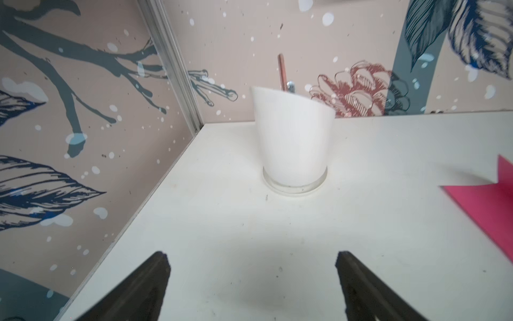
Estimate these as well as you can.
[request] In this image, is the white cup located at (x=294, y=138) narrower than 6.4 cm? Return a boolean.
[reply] False
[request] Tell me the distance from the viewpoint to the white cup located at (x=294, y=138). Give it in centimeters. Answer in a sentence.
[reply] The depth of the white cup located at (x=294, y=138) is 22.5 cm.
